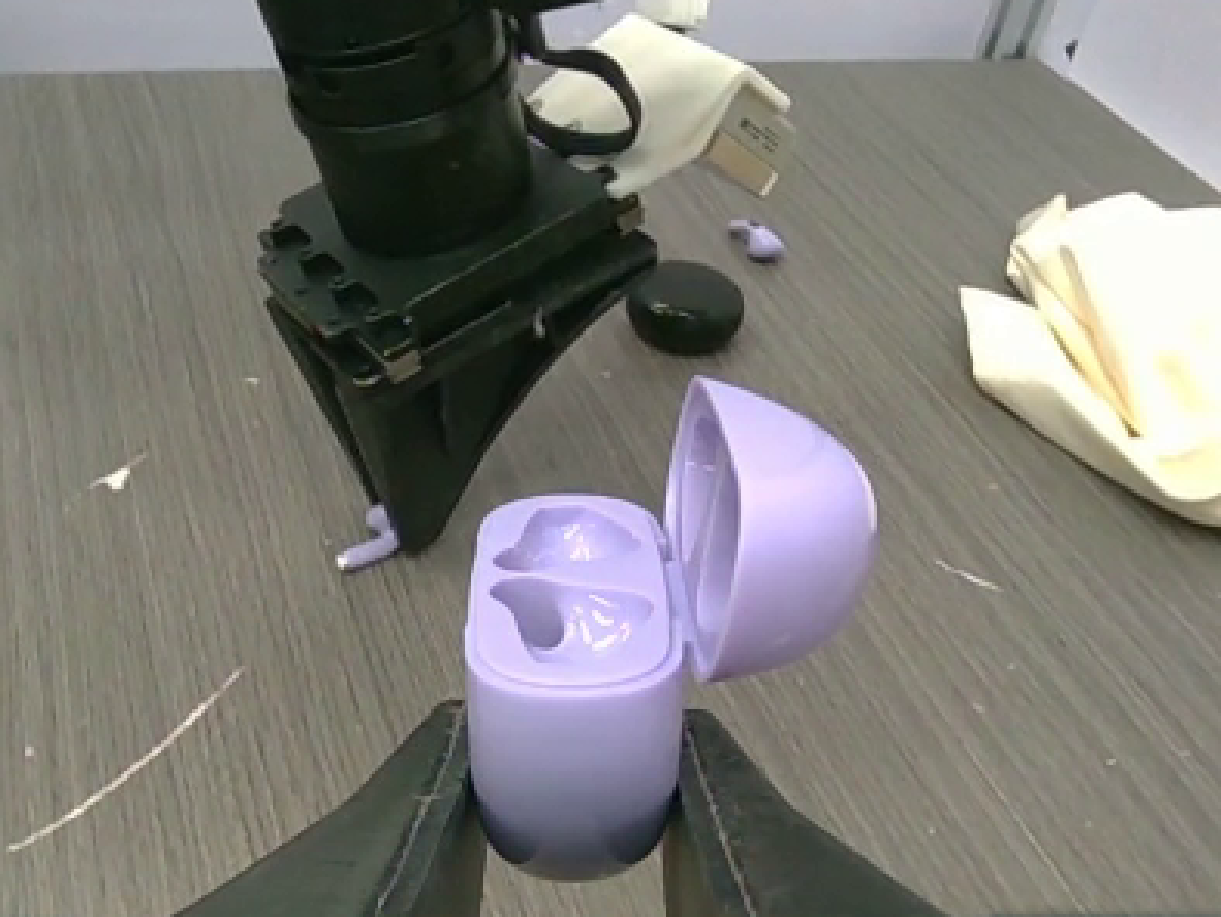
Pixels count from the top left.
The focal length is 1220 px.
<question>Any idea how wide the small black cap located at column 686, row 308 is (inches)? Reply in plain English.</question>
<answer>The width across the small black cap located at column 686, row 308 works out to 1.8 inches.</answer>
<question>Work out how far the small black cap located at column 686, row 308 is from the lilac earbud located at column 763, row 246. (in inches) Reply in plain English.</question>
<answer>distance from the small black cap located at column 686, row 308 to the lilac earbud located at column 763, row 246 is roughly 3.5 inches</answer>
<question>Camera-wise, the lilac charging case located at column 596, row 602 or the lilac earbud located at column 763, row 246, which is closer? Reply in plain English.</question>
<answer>Checking the lilac charging case located at column 596, row 602 against the lilac earbud located at column 763, row 246, the one with less depth is the lilac charging case.</answer>
